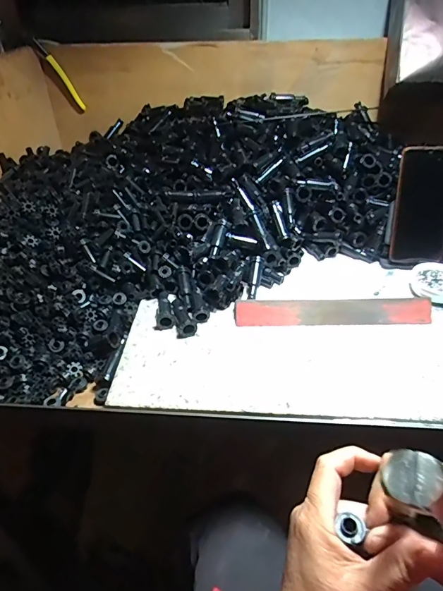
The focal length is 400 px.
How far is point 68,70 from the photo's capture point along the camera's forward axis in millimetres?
792

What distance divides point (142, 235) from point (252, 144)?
268 millimetres

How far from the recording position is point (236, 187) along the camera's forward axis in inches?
26.13

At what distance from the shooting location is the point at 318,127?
71.8 cm

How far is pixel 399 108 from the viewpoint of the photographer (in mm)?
732

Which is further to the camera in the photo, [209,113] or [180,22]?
[180,22]

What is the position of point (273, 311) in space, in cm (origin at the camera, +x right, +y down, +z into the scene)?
(7.0, 2.1, 54.2)

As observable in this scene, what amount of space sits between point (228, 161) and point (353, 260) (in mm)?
270

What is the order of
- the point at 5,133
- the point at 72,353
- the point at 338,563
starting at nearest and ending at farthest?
the point at 338,563 → the point at 72,353 → the point at 5,133

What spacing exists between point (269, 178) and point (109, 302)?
1.120 ft

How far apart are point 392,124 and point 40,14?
85.7 cm

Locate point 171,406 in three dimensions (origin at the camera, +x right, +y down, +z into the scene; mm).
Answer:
(-56, 123, 446)

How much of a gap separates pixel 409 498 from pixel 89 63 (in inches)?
35.00

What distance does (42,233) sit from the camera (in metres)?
0.581

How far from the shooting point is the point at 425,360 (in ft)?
1.602

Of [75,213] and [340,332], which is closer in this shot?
[340,332]

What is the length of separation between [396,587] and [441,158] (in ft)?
1.818

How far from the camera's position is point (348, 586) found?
0.232 m

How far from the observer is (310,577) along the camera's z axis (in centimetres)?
23.7

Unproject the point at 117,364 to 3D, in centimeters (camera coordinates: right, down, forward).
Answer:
(-12.7, 8.4, 49.2)

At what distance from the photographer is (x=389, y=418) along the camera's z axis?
0.428 meters

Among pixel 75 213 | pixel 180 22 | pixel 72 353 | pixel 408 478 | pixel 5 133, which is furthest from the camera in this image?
pixel 180 22
